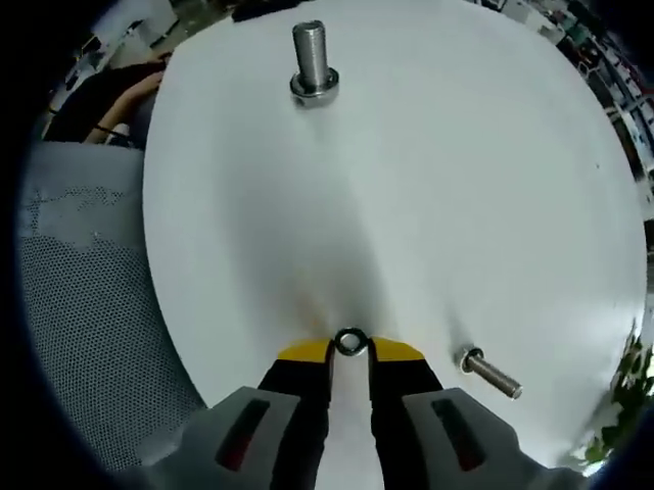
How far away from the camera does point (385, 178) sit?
13.1 cm

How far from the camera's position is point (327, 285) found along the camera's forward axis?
0.411 feet

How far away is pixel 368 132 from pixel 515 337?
0.642 feet

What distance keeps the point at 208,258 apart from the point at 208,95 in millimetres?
162

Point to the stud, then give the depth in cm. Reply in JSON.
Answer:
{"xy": [312, 63], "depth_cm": 10.0}

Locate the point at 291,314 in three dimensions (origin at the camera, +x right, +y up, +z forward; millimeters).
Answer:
(-31, -43, 124)

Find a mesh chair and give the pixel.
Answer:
(82, 306)

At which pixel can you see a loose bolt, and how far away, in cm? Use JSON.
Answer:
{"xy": [491, 374], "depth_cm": 7.8}

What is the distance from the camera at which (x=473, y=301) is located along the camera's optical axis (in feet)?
0.40

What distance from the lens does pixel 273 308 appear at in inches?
4.89

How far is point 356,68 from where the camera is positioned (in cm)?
14.3

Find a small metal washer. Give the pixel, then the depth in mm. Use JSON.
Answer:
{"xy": [349, 342], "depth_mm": 121}

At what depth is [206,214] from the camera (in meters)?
0.13

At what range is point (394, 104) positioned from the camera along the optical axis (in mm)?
138

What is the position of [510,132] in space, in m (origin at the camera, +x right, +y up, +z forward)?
(0.158, 0.105, 0.136)

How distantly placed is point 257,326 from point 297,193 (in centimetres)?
8.9

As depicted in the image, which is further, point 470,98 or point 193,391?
point 470,98

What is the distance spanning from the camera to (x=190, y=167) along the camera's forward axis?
0.443 ft

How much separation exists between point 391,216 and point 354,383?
11.0 cm
